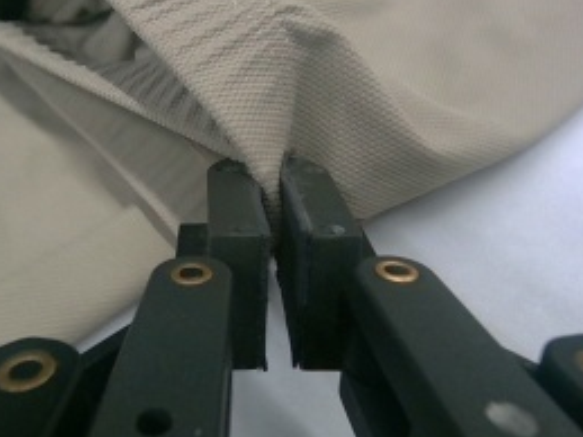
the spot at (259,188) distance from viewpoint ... 96 millimetres
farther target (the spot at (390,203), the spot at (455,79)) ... the spot at (455,79)
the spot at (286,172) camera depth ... 98 millimetres
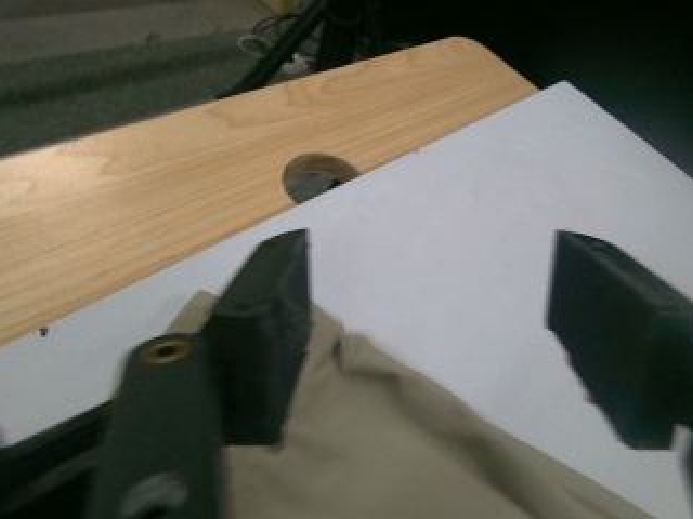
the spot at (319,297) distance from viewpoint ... 203 millimetres
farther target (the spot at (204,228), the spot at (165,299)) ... the spot at (204,228)
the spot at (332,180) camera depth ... 277 millimetres
